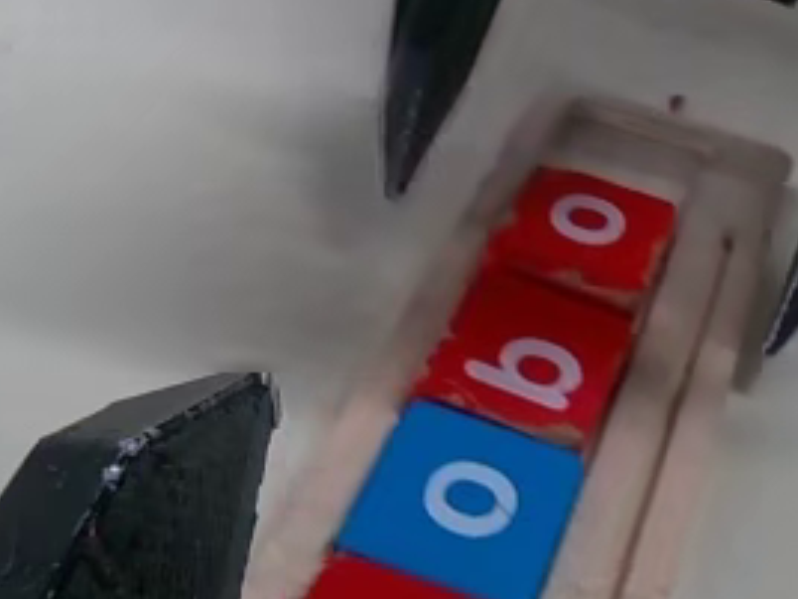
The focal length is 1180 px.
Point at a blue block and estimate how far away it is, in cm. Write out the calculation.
Location: (463, 505)
Endpoints: (374, 471), (559, 538)
Span in the image = sqrt((559 - 374)^2 + (538 - 471)^2) = 197 px
True span: about 3.0 cm
Distance = focal length * true span / span in the image = 1180 * 3.0 / 197 = 18.0 cm
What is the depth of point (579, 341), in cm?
20.8
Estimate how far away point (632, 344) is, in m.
0.214
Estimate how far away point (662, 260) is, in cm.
23.1
